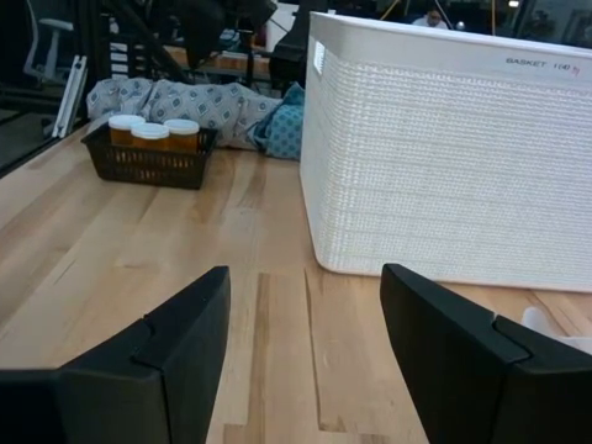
camera to the spot at <218, 408> distance pls -> 25.1 cm
whats closer to the camera the spot at <434, 415> or the spot at <419, 112> -> the spot at <434, 415>
Find the depth of the spot at <348, 233>. -> 36.4 cm
